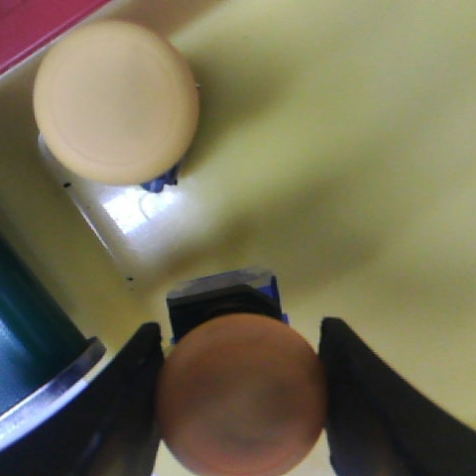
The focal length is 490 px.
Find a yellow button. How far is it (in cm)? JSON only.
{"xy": [115, 103], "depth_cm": 11.8}
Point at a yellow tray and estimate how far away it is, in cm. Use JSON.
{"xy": [401, 178], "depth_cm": 20.3}
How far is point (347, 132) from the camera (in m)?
0.200
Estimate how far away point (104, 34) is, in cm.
11.7
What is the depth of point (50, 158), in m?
0.190
